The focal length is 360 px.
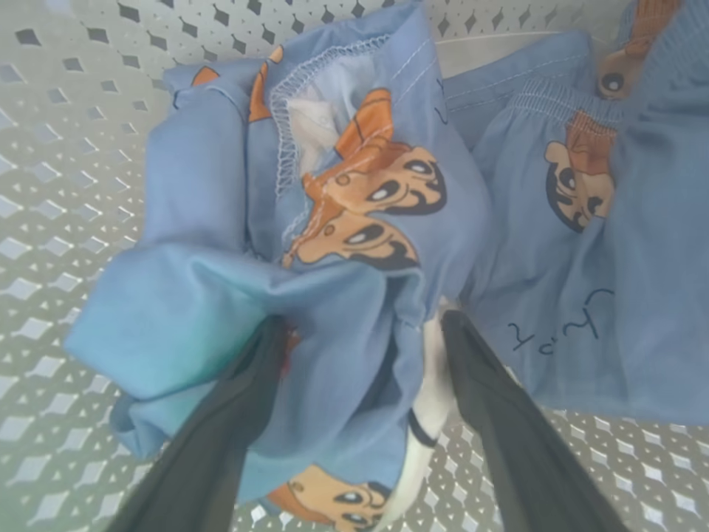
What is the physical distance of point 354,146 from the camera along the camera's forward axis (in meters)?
0.095

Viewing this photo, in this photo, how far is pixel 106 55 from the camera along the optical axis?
123 millimetres

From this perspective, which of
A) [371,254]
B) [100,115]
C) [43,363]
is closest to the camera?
[371,254]

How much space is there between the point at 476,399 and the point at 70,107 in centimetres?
14.7

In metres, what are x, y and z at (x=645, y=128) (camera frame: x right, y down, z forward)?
(0.078, -0.037, 0.093)

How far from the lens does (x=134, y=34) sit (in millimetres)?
124

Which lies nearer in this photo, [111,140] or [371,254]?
[371,254]

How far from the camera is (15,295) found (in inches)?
4.04

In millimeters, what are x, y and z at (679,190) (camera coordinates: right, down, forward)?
(79, -19, 83)

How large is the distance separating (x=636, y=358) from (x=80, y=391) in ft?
0.544

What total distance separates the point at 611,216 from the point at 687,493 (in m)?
0.102

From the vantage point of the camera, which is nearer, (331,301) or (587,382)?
(331,301)

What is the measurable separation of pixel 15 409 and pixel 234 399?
0.074 metres

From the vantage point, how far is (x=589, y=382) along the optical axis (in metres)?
0.109

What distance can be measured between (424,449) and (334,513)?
32 millimetres

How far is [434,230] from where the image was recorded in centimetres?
8.5

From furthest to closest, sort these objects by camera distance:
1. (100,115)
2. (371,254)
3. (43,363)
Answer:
1. (100,115)
2. (43,363)
3. (371,254)

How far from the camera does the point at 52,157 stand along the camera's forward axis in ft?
0.378

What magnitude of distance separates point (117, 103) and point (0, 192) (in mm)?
49

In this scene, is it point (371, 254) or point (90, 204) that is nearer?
point (371, 254)

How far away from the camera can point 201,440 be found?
0.213 feet

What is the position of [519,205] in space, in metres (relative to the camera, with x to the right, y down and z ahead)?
(0.060, -0.022, 0.131)

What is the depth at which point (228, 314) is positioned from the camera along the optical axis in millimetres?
87
